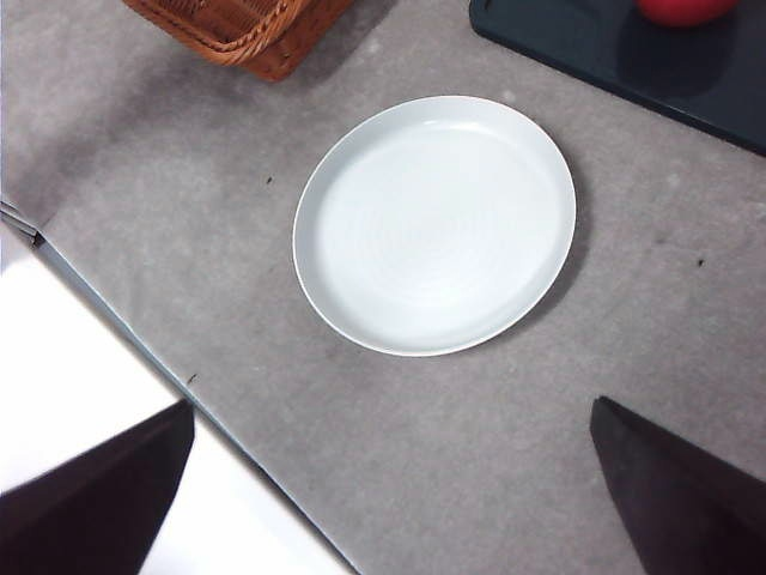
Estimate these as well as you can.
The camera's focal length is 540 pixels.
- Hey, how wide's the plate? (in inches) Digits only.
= 7.3
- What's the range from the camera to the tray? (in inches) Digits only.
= 14.4
